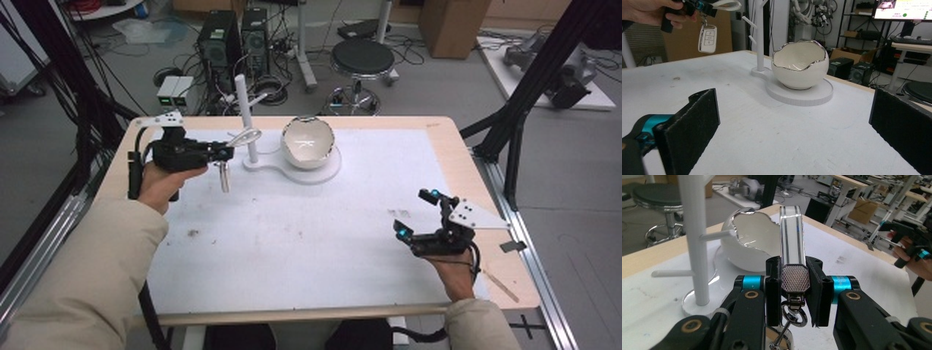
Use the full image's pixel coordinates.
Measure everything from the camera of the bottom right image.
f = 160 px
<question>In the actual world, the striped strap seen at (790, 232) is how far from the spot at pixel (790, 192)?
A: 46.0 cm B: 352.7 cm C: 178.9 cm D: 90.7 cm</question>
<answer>B</answer>
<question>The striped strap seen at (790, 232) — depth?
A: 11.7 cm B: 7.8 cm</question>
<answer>A</answer>
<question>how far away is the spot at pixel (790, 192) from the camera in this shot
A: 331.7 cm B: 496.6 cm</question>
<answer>A</answer>
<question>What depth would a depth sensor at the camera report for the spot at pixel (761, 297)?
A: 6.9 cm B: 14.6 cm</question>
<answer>A</answer>
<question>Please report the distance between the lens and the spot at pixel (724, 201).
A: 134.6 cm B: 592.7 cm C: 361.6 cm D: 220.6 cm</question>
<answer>D</answer>
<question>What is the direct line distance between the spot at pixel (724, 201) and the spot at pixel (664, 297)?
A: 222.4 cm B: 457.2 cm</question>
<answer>A</answer>
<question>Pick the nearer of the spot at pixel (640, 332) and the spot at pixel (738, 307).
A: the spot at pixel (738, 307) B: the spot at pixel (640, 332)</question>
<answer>A</answer>
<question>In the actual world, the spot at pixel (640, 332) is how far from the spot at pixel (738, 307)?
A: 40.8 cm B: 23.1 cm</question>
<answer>B</answer>
